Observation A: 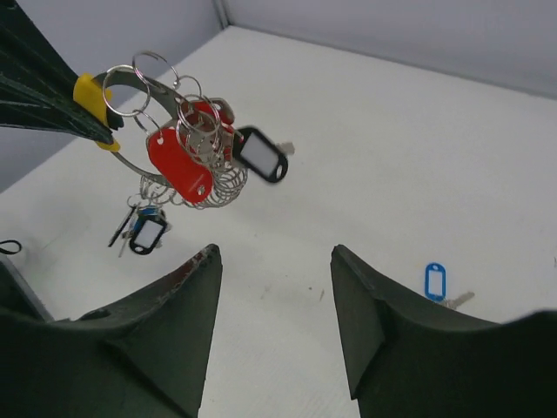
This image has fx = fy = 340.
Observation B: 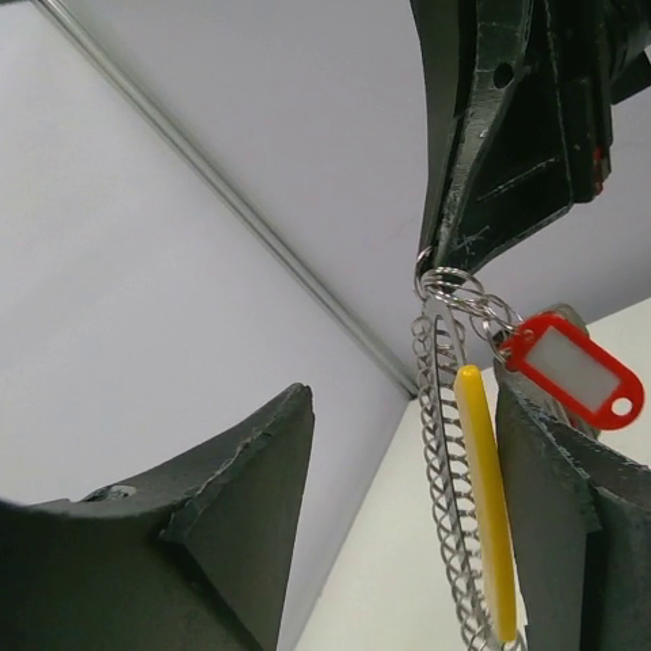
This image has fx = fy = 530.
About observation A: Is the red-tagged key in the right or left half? left
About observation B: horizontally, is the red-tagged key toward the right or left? right
